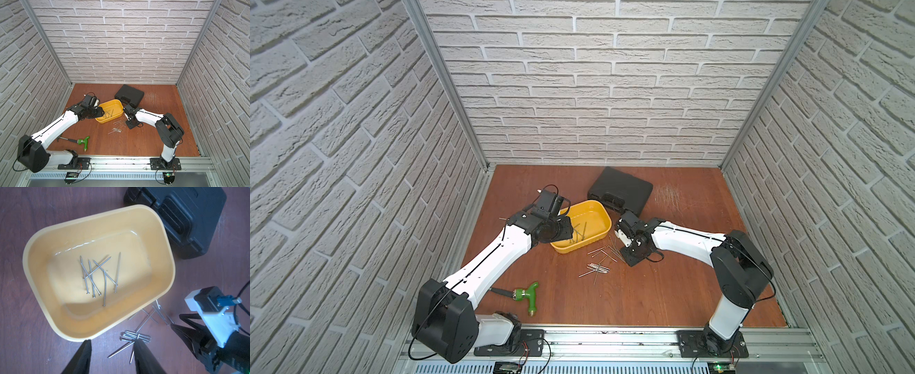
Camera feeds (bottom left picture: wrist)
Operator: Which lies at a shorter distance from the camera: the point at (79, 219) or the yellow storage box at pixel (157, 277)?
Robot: The point at (79, 219)
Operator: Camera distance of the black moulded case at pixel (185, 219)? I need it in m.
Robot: 0.254 m
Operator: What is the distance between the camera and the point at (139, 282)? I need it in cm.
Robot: 26.8 cm
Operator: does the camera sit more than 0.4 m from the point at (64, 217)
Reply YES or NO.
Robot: NO
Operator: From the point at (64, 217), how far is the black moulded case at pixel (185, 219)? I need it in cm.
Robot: 25.9 cm
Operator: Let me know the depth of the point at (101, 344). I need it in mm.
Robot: 226 mm
